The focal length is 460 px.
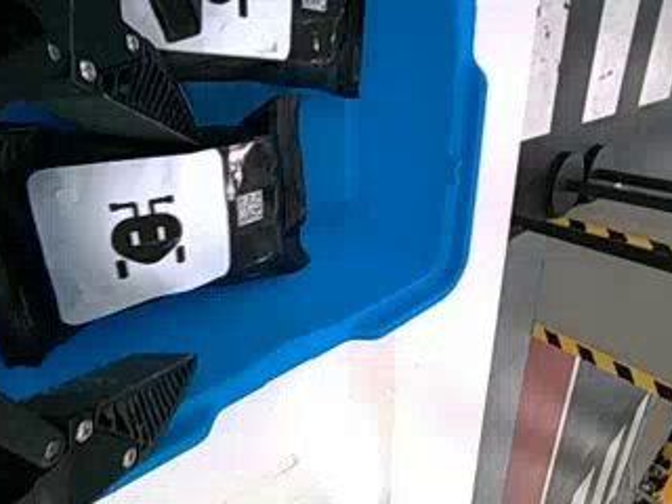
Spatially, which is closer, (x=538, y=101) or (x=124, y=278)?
(x=124, y=278)

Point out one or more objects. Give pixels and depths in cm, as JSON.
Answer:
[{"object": "black pouch", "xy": [133, 238], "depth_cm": 17.2}]

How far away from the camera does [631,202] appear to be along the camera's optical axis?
6.499 feet

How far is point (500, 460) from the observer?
2.92 metres

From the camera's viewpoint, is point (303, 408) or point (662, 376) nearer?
point (303, 408)

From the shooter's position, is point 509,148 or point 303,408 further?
point 509,148

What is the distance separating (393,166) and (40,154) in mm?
163

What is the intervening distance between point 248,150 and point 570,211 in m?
2.51

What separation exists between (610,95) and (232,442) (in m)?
2.66

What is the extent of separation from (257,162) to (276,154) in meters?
0.01

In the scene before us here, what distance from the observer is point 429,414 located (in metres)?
0.45

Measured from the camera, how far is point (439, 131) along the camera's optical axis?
228 millimetres

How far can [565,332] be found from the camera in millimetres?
2382

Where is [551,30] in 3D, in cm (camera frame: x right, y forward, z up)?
(84.7, 174.0, 87.4)

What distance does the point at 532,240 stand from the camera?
218.9cm

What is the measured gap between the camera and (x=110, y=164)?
0.16 meters

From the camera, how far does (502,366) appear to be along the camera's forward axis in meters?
2.45

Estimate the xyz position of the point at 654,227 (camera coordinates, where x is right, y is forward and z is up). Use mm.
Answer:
(1533, 2114, 117)
